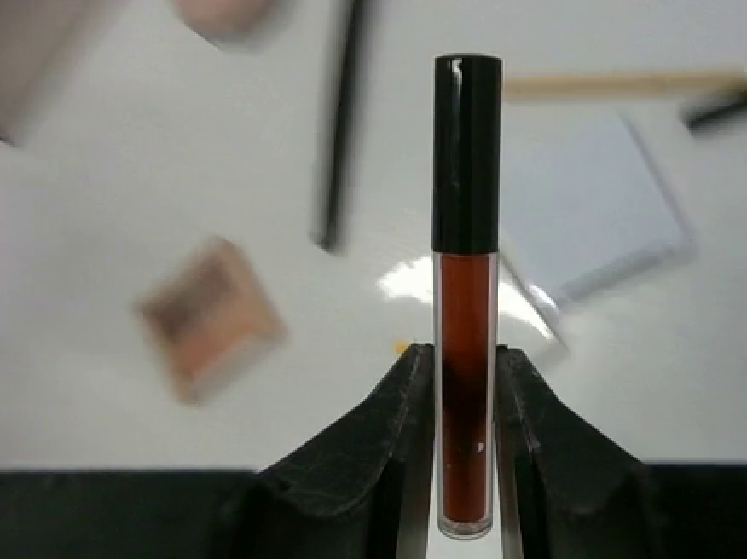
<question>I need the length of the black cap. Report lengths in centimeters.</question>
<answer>4.0 cm</answer>
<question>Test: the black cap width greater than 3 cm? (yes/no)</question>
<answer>No</answer>
